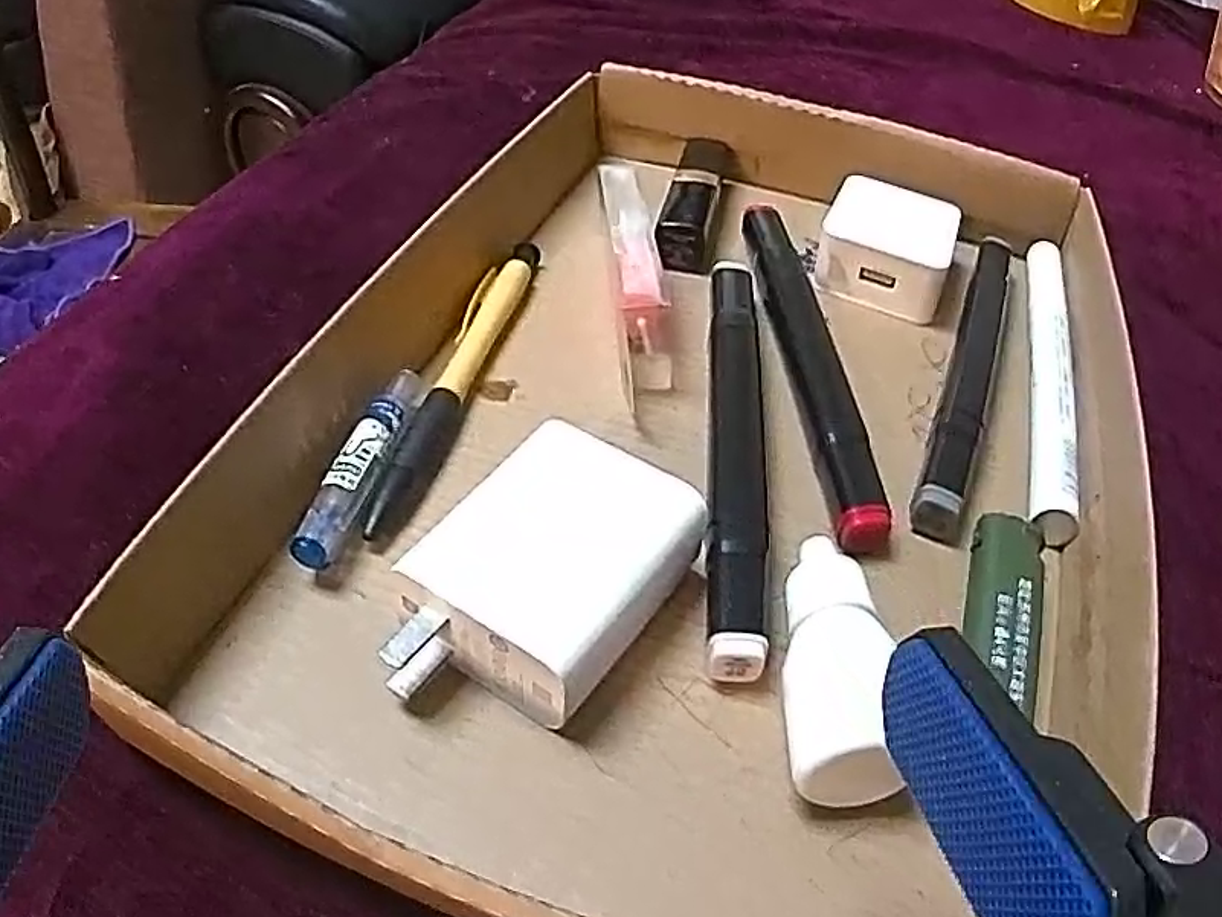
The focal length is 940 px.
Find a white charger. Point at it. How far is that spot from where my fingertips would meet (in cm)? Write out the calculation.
Where the fingertips would meet: at (474, 613), depth ≈ 13.1 cm
White charger: at (551, 568), depth ≈ 18.5 cm
Ahead = object depth − fingertip depth = 18.5 − 13.1 = 5.4 cm
Right of the fingertips ≈ 1.5 cm
Down from the fingertips ≈ 0.5 cm
Total distance = √(ahead² + right² + down²) = √(5.4² + 1.5² + 0.5²) = 5.6 cm
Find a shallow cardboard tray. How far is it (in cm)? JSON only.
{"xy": [1111, 405], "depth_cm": 21.4}
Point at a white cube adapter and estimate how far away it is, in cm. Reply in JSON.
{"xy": [890, 247], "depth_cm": 27.5}
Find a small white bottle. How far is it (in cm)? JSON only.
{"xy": [836, 690], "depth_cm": 16.1}
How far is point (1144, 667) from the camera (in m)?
0.145
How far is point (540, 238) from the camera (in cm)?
32.4
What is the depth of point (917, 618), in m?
0.198
